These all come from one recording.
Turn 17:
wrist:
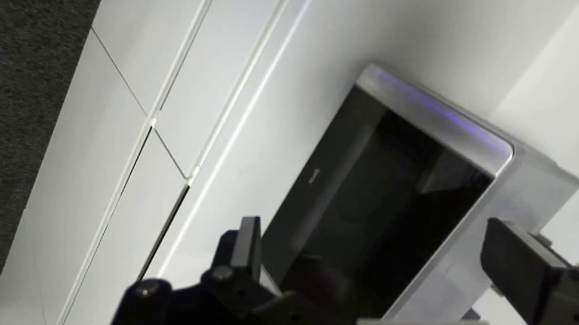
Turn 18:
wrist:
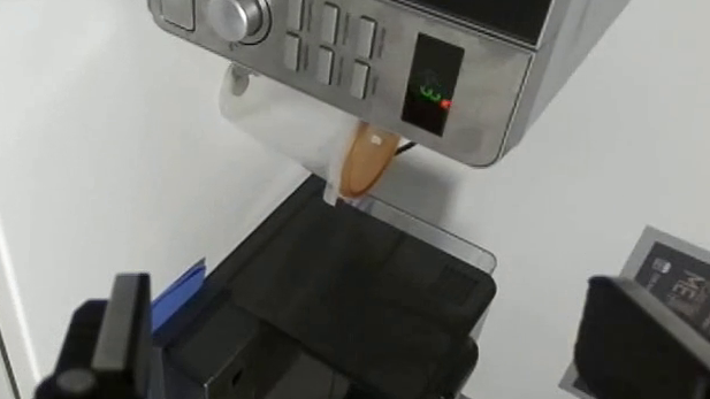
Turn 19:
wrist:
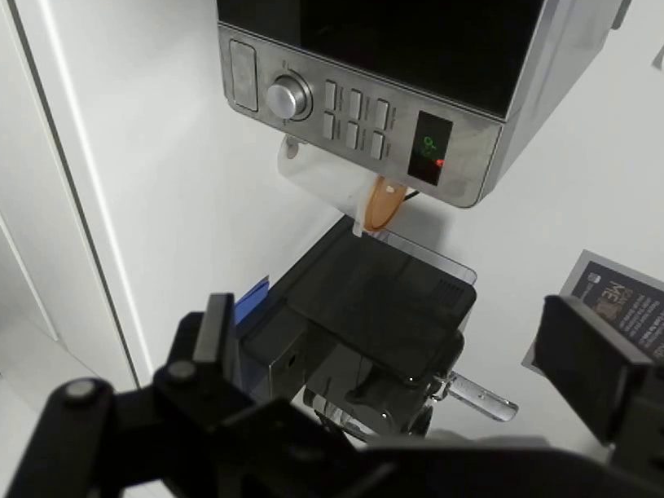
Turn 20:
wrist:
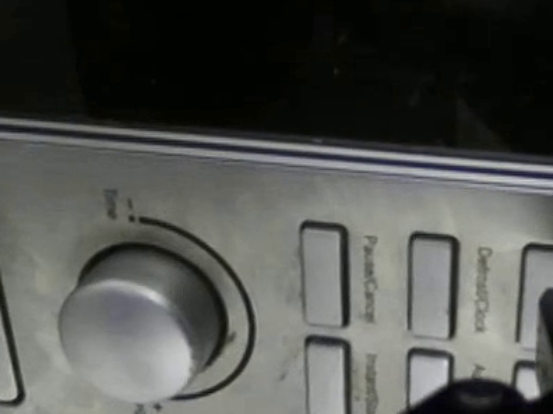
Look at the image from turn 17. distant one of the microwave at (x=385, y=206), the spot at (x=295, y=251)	spot at (x=295, y=251)
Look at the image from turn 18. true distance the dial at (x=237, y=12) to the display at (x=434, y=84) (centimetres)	11.6
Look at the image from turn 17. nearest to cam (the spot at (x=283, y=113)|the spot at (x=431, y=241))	spot at (x=431, y=241)
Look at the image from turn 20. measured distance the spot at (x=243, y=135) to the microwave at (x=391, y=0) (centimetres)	3.9
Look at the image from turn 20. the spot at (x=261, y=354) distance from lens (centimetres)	21.2
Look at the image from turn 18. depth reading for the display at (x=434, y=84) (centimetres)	42.6
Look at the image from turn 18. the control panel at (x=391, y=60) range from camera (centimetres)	43.2
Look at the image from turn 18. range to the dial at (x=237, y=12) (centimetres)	45.7
